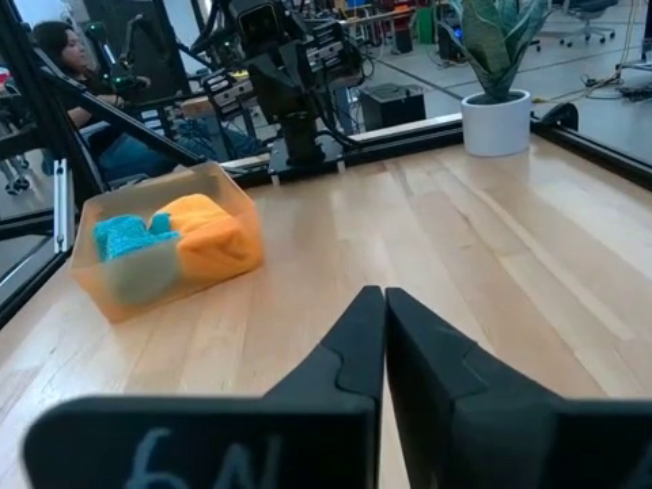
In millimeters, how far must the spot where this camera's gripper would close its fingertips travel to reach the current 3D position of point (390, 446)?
177

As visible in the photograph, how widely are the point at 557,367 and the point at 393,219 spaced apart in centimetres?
27.8

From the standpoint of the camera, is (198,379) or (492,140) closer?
(198,379)

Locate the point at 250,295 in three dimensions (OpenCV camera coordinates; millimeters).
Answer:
(-74, 50, 439)

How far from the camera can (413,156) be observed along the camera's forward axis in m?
0.720

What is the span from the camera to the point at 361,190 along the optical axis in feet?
2.062

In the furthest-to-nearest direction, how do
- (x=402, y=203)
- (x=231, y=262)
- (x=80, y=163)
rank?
(x=80, y=163) → (x=402, y=203) → (x=231, y=262)

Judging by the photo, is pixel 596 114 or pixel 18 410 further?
pixel 596 114

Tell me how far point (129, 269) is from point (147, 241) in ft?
0.161

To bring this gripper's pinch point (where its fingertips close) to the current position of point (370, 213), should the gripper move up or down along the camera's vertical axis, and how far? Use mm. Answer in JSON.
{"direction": "up", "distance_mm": 57}

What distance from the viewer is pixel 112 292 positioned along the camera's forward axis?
1.417 feet

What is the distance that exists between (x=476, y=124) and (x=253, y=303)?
0.417 metres

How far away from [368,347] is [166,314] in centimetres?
40.1

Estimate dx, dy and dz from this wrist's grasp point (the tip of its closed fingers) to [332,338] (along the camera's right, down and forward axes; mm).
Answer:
(-13, -1, -26)

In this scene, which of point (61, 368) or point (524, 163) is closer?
point (61, 368)

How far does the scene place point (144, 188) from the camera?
60.5cm

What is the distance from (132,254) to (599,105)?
3.513m

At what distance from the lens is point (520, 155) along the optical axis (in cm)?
62.7

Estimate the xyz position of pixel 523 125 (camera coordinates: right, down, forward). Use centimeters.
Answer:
(28.4, -17.1, 62.3)

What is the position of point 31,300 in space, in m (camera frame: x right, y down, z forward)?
(-0.344, 0.066, 0.525)

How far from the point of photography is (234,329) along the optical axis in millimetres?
393

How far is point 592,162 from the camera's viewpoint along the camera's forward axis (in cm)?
55.6

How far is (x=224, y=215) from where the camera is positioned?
488 millimetres

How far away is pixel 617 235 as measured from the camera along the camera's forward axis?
398 millimetres

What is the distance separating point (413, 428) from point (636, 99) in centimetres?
372.6

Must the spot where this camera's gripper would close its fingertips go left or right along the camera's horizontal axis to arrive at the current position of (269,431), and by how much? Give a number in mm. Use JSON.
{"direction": "left", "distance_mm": 19}

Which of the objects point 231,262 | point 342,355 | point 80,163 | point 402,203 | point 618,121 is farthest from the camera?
point 618,121
